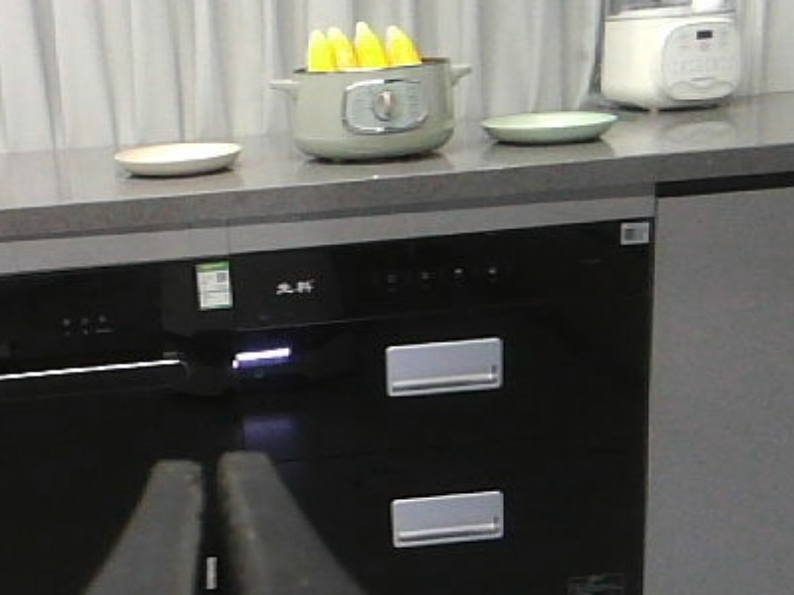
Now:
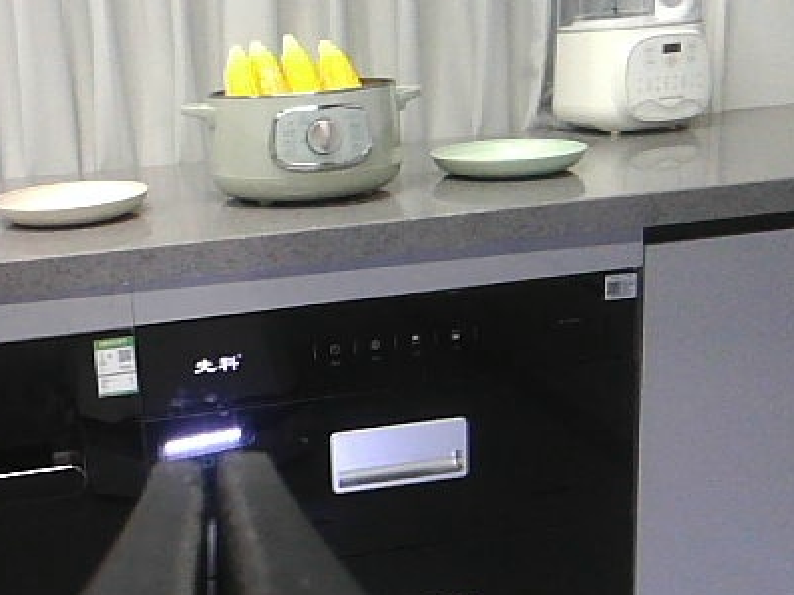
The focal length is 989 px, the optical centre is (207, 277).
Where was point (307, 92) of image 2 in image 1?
[375, 69]
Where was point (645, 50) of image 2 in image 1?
[681, 37]
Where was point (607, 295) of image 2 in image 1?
[624, 240]
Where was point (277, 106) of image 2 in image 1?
[348, 80]
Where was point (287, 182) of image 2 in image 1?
[355, 142]
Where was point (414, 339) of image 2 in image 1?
[458, 272]
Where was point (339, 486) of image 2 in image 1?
[392, 391]
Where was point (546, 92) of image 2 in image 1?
[596, 74]
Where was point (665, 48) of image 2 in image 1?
[699, 35]
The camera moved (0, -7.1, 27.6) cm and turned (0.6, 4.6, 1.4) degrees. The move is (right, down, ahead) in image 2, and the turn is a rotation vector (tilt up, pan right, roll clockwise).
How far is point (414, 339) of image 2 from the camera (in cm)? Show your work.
Same point in image 1: (458, 272)
Lens distortion: small
Corrected for the turn = (458, 272) rotated by (-0.6, -4.6, -1.4) degrees = (375, 277)
Parallax in y = 277 − 339 = -62 px
Pixels from centre = 277 − 277 = 0 px
Depth = (focal length × move down − pixels from centre × move ahead) / parallax = (989 × (-7.1) − 0 × 27.6) / (-62) = (-7021.9 − 0) / (-62) = -7021.9 / (-62) = 113.3 cm
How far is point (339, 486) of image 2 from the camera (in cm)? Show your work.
Same point in image 1: (392, 391)
Lens distortion: small
Corrected for the turn = (392, 391) rotated by (-0.6, -4.6, -1.4) degrees = (314, 397)
Parallax in y = 397 − 486 = -89 px
Pixels from centre = 397 − 277 = 120 px
Depth = (focal length × move down − pixels from centre × move ahead) / parallax = (989 × (-7.1) − 120 × 27.6) / (-89) = (-7021.9 − 3312) / (-89) = -10333.9 / (-89) = 116.1 cm
